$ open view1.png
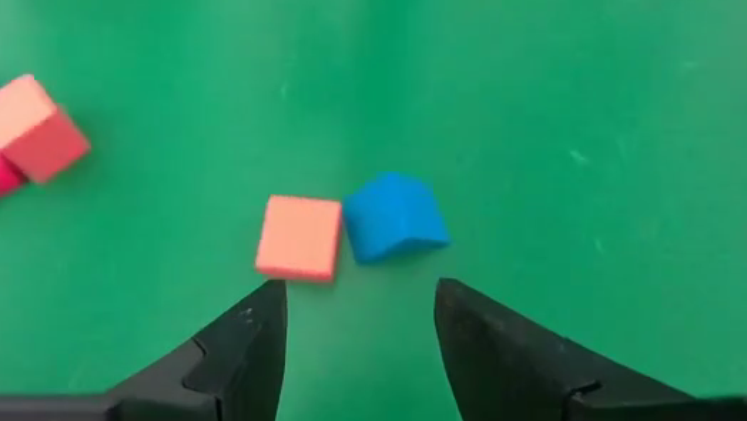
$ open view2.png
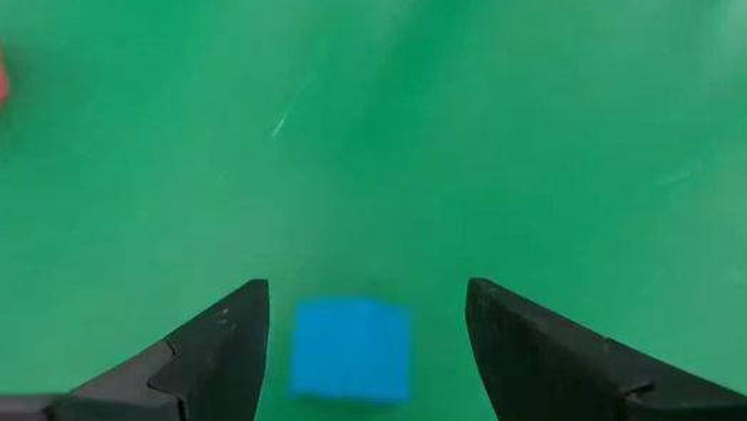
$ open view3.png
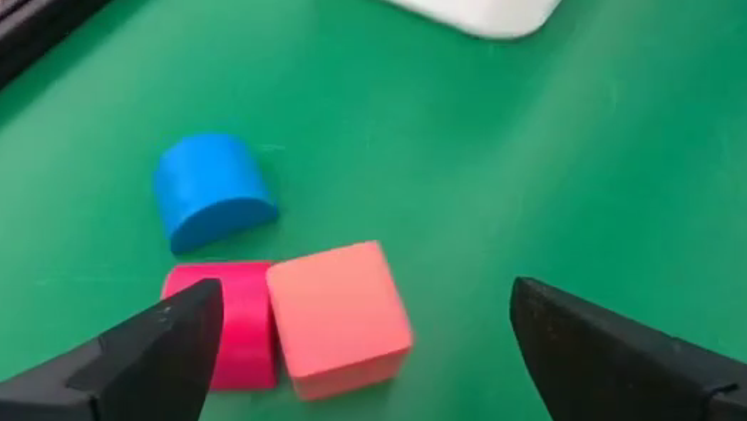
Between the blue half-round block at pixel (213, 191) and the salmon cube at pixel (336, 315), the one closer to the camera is the salmon cube.
